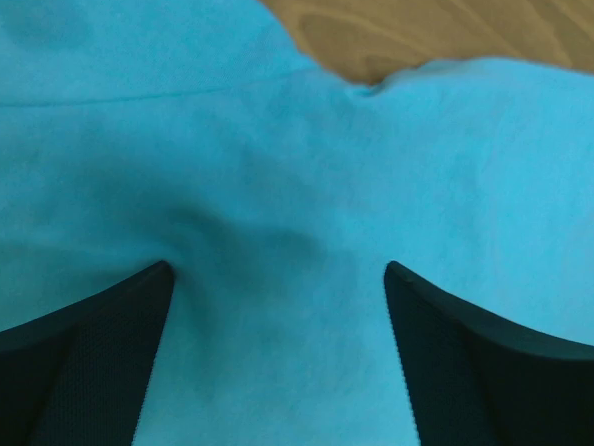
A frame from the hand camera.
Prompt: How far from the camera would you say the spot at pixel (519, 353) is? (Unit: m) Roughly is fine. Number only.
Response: 0.06

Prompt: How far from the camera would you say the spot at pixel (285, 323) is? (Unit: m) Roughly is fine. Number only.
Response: 0.17

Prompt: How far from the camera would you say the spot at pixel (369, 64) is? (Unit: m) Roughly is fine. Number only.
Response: 0.17

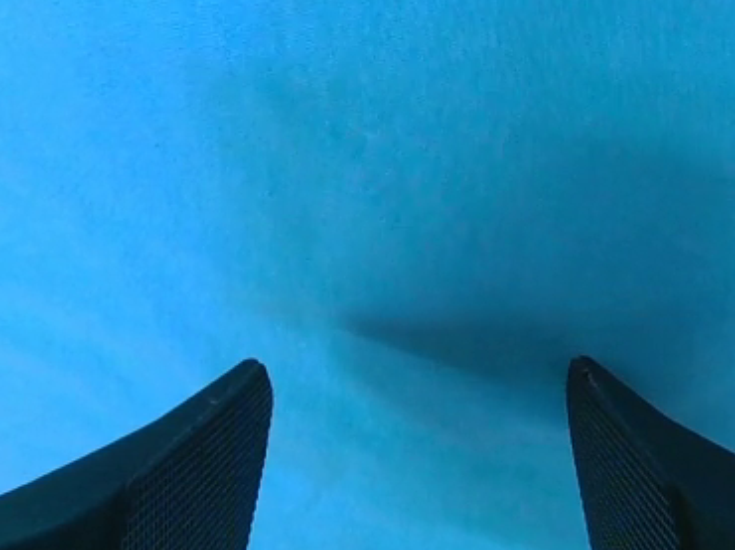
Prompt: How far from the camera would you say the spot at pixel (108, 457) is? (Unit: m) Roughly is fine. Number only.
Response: 0.10

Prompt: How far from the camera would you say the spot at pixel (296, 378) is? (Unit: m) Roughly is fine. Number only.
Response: 0.18

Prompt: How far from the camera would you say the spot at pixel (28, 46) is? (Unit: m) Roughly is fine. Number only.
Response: 0.17

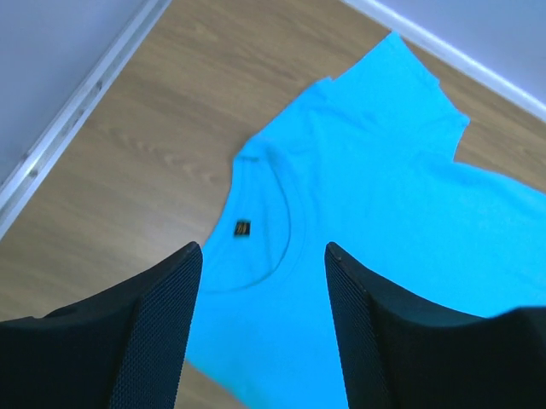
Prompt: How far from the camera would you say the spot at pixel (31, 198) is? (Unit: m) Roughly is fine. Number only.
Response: 0.32

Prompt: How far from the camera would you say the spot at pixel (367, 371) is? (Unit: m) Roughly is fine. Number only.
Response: 0.08

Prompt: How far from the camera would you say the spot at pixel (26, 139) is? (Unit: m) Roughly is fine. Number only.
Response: 0.34

